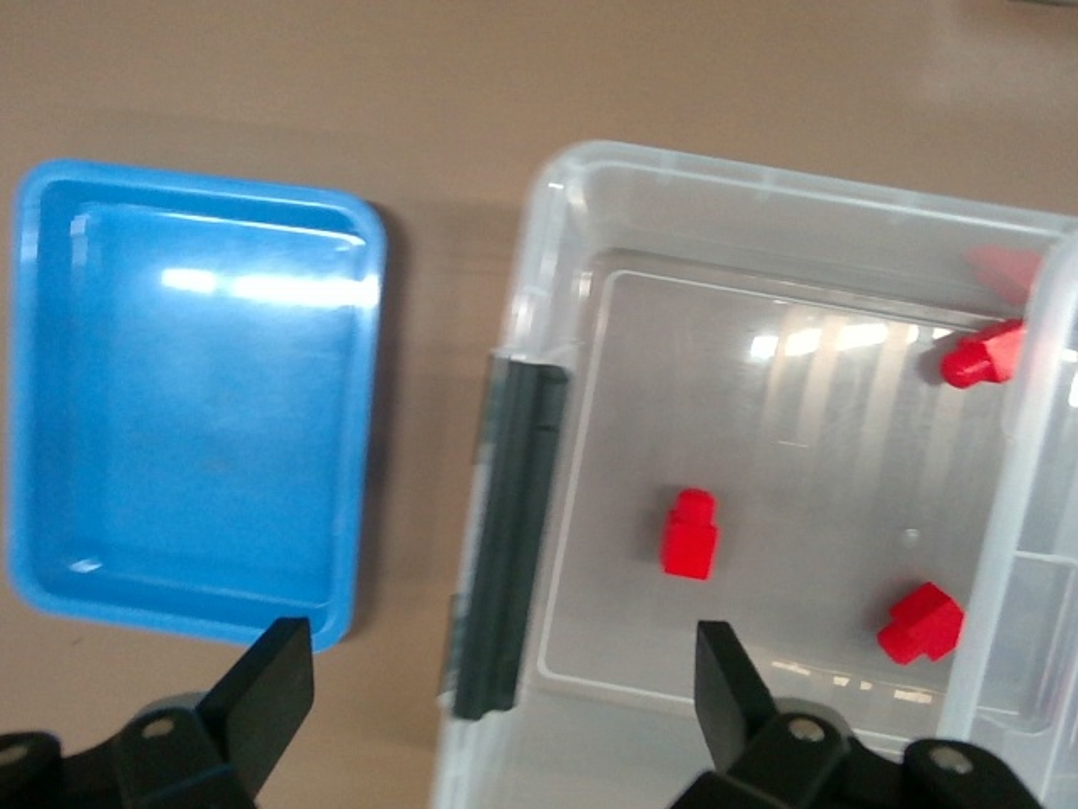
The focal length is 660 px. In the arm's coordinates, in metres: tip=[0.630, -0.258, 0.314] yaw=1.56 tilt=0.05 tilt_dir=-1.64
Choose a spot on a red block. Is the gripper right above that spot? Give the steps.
Red block: at (689, 533)
Going straight down, the gripper lands at: (539, 516)
Error right in the image ≈ 0.091 m
Error up in the image ≈ -0.042 m
Image right, in the arm's axes = (cos(yaw), sin(yaw)) = (cos(1.56), sin(1.56)) = (0.011, 1.000)
Image up, in the arm's axes = (-sin(yaw), cos(yaw)) = (-1.000, 0.011)
Move = error right · image right + error up · image up = 0.091 · (0.011, 1.000) + (-0.042) · (-1.000, 0.011) = (0.043, 0.091) m
Target = tip + move = (0.630, -0.258) + (0.043, 0.091) = (0.673, -0.167) m
Length of the move = √(0.043² + 0.091²) = 0.101 m
Lined up (within 0.02 m)? 0.101 ≥ 0.02, so no
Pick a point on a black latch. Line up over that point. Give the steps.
Black latch: at (507, 540)
Going straight down, the gripper lands at: (539, 516)
Error right in the image ≈ -0.015 m
Error up in the image ≈ -0.010 m
Image right, in the arm's axes = (cos(yaw), sin(yaw)) = (cos(1.56), sin(1.56)) = (0.011, 1.000)
Image up, in the arm's axes = (-sin(yaw), cos(yaw)) = (-1.000, 0.011)
Move = error right · image right + error up · image up = -0.015 · (0.011, 1.000) + (-0.010) · (-1.000, 0.011) = (0.010, -0.015) m
Target = tip + move = (0.630, -0.258) + (0.010, -0.015) = (0.640, -0.273) m
Length of the move = √(0.010² + (-0.015)²) = 0.018 m
Lined up before the move (within 0.02 m)? 0.018 < 0.02, so yes
